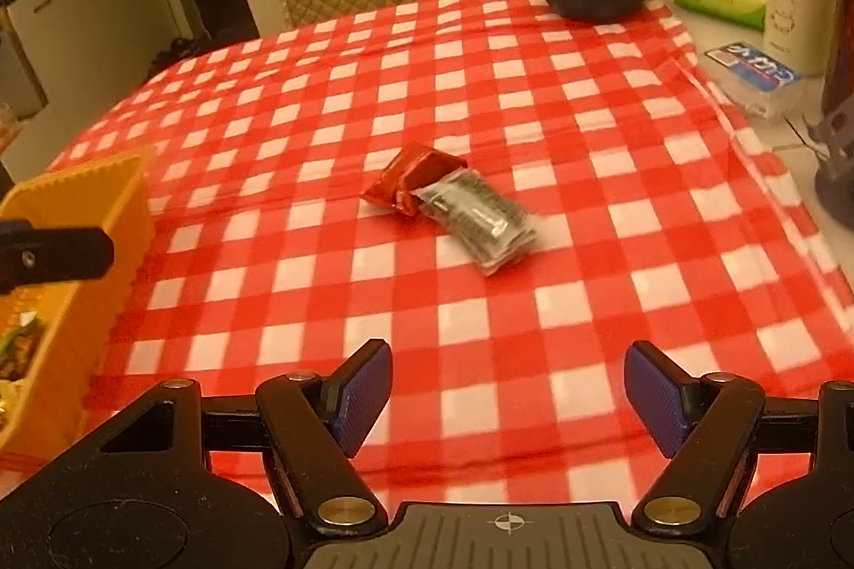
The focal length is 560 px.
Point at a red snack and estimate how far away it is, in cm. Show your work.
Pixel: (417, 164)
Endpoints: (384, 205), (441, 150)
Size in the image = √((441 − 384)² + (205 − 150)²) = 79 px
Real size ≈ 5.3 cm
Depth = focal length × real size ÷ size in the image = 560 × 5.3 ÷ 79 = 37.6 cm
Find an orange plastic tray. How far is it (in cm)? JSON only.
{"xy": [102, 191], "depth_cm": 38.3}
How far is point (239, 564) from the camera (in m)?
0.044
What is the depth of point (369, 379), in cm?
11.0
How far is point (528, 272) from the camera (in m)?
0.321
